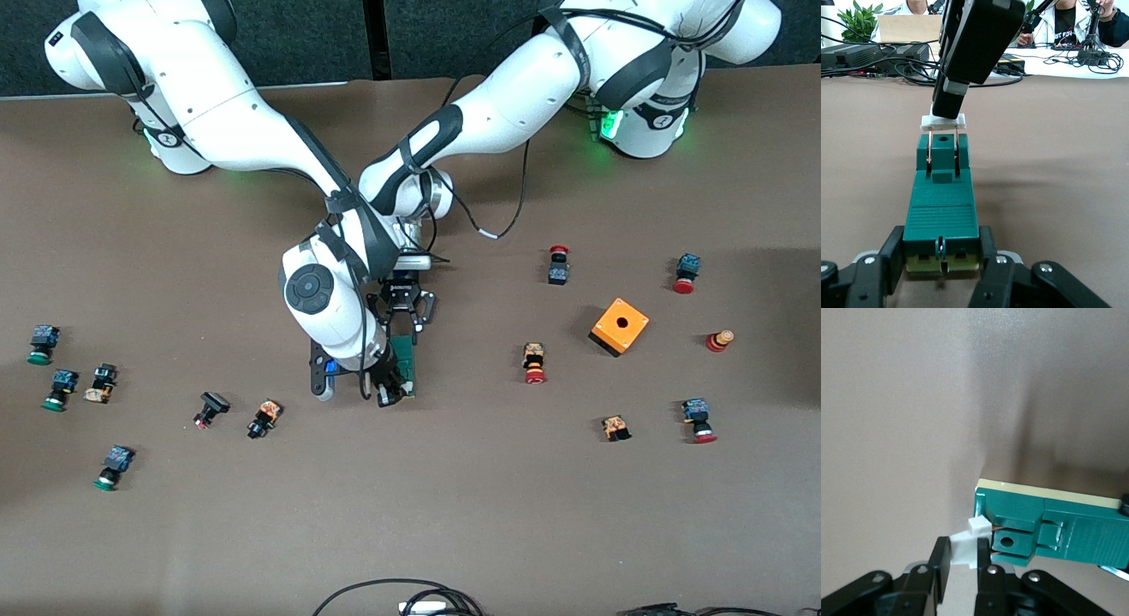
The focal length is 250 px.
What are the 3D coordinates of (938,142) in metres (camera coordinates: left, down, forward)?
(0.029, -0.009, 0.199)

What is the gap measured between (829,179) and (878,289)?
179 millimetres

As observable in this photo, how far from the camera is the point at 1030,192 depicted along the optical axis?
22.1 cm

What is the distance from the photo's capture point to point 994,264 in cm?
11.3

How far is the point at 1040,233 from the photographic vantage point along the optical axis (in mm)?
179

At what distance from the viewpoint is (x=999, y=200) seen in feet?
0.69

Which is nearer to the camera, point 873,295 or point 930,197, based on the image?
point 873,295

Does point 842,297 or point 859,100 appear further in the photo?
point 859,100

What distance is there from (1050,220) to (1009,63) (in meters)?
0.59

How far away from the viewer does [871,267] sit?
4.20 inches

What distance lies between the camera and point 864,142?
29.7 centimetres

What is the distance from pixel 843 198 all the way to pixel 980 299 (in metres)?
0.17

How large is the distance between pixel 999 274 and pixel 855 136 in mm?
276

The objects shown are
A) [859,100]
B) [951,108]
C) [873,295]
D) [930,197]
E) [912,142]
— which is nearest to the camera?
[873,295]

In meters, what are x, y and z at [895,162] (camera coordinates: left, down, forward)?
(0.084, 0.009, 0.260)

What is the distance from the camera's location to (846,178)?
23.2cm

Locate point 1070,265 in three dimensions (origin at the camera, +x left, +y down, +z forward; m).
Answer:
(-0.059, 0.070, 0.157)

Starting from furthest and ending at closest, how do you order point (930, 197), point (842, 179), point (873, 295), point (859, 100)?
point (859, 100) > point (842, 179) > point (930, 197) > point (873, 295)

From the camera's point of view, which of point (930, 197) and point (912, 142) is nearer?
point (930, 197)

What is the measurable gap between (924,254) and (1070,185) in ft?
0.50

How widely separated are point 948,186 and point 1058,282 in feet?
0.31

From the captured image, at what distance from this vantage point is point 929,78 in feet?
1.82

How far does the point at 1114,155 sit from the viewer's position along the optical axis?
28.3 centimetres
